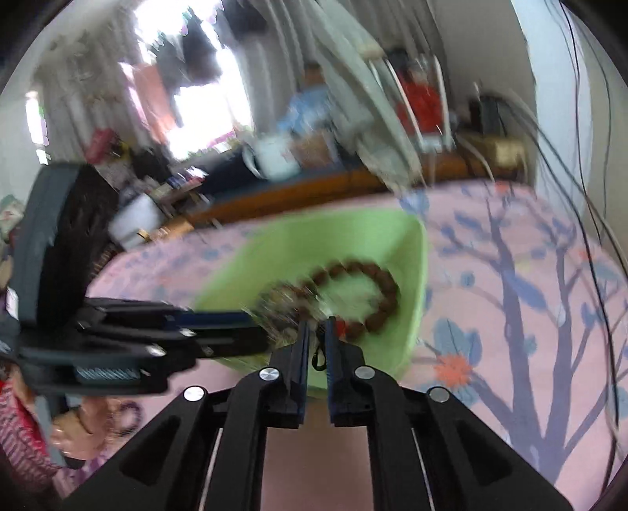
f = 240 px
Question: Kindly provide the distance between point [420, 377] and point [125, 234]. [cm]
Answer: around 190.0cm

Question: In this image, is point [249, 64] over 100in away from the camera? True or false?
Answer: false

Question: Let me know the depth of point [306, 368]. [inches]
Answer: around 3.3in

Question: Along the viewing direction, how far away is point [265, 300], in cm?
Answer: around 23.2cm

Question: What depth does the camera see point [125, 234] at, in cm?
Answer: around 133.1cm

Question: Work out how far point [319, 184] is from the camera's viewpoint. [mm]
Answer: around 392mm

